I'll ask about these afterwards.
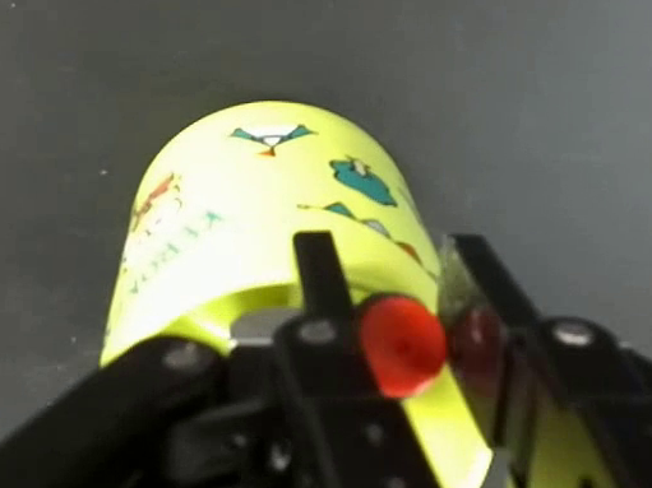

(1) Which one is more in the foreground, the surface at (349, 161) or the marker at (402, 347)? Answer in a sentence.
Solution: In this photo, of the surface at (349, 161) and the marker at (402, 347), the one closer to the camera is the marker at (402, 347).
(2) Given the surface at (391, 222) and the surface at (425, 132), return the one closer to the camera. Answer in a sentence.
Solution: Depth-wise, of the surface at (391, 222) and the surface at (425, 132), the nearer is the surface at (391, 222).
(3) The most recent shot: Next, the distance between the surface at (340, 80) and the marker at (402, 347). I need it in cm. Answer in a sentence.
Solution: The surface at (340, 80) and the marker at (402, 347) sit about 12.0 cm from each other.
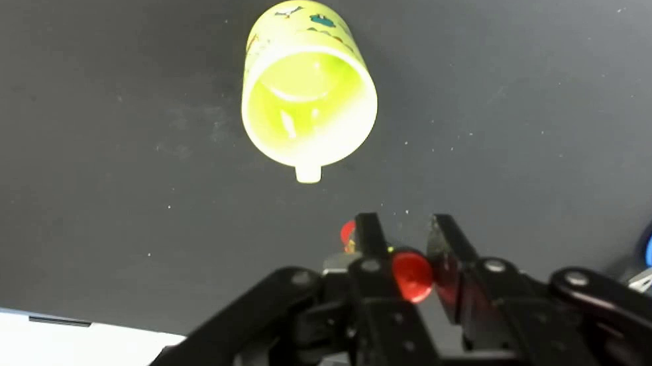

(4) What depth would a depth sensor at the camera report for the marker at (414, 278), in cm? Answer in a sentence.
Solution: The distance between the lens and the marker at (414, 278) is 15.7 cm.
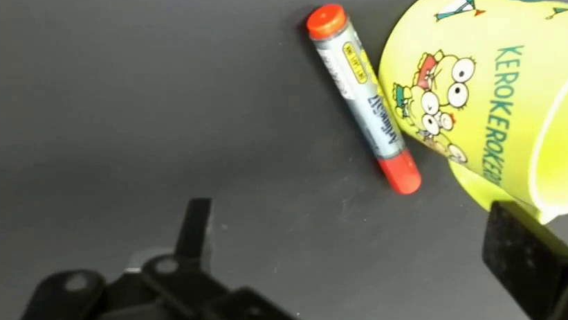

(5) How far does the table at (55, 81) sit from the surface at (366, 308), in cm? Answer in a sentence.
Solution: As the crow flies, the surface at (366, 308) to the table at (55, 81) is 26.4 cm.
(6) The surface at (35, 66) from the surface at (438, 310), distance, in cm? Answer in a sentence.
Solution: The distance from the surface at (35, 66) to the surface at (438, 310) is 35.3 cm.
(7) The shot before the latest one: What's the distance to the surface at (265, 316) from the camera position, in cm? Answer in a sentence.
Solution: From where the picture was taken, the surface at (265, 316) is about 10.4 cm away.
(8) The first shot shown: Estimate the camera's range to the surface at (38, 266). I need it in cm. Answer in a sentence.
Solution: From the lens, the surface at (38, 266) is about 29.0 cm away.
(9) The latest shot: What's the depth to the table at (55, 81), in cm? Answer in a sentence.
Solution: The camera's distance to the table at (55, 81) comes out to 19.2 cm.
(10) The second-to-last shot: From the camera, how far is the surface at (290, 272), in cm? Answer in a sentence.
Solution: The distance from the camera to the surface at (290, 272) is 12.0 cm.
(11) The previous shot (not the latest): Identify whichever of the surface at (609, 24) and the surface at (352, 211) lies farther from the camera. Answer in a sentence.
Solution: Comparing the surface at (609, 24) with the surface at (352, 211), the object at greater depth is the surface at (352, 211).
